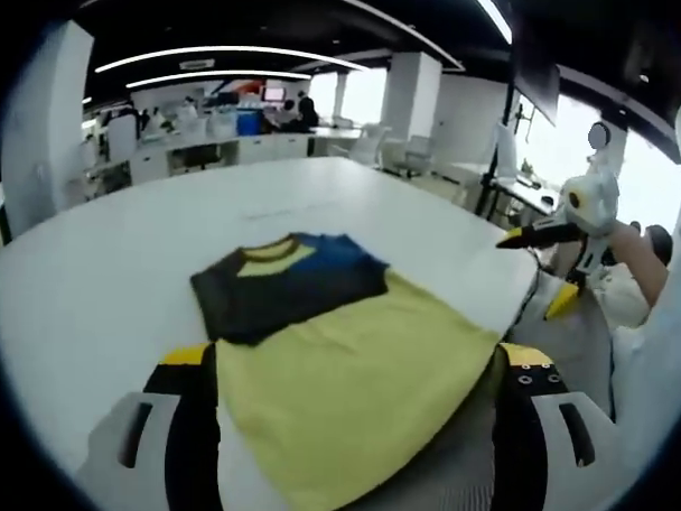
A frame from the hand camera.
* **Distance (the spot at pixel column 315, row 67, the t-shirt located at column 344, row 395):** 7.880m.
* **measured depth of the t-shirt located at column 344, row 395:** 0.235m.
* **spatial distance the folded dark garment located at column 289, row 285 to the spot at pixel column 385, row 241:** 0.263m.
